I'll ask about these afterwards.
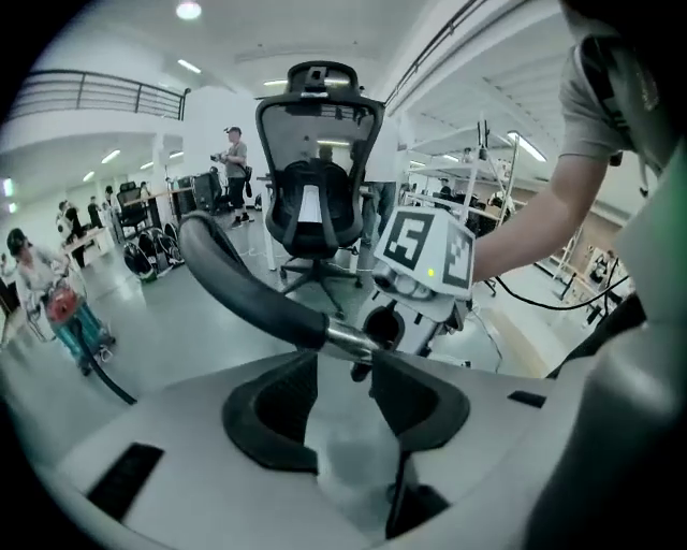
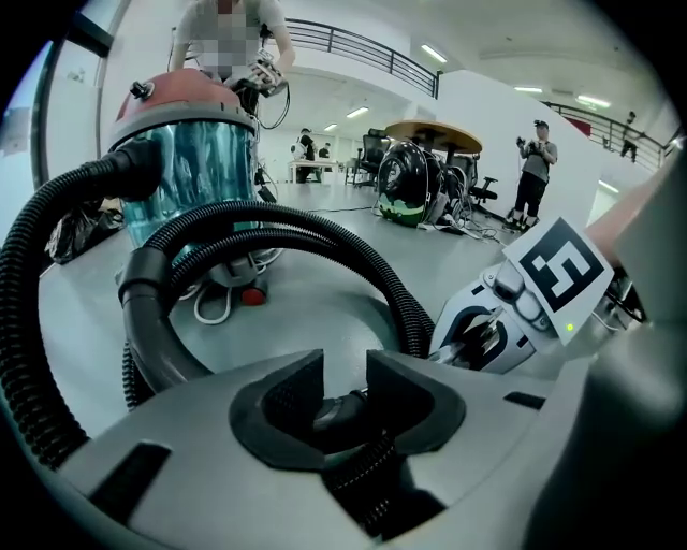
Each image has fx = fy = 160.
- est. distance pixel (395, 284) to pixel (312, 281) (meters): 0.2
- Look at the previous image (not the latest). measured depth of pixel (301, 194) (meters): 0.6
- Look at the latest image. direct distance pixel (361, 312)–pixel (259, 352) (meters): 0.2
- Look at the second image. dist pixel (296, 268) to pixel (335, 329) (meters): 0.2
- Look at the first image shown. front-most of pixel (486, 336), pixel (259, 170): pixel (486, 336)
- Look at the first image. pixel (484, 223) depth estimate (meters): 1.6
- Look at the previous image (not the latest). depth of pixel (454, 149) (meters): 1.9
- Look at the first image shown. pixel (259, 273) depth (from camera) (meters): 1.3
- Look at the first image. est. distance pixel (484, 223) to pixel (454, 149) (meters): 1.3
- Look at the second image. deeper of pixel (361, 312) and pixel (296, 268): pixel (296, 268)
